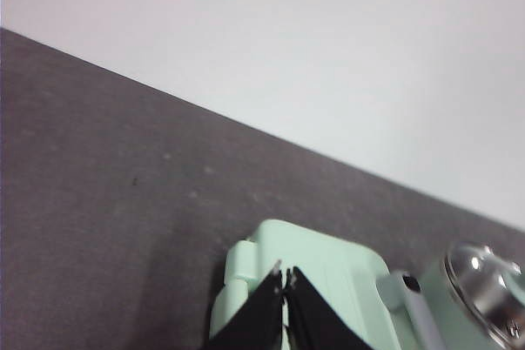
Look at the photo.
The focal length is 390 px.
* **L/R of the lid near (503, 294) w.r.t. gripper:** Right
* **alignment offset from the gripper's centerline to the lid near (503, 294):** 22 cm right / 18 cm down
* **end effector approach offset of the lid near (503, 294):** 24 cm
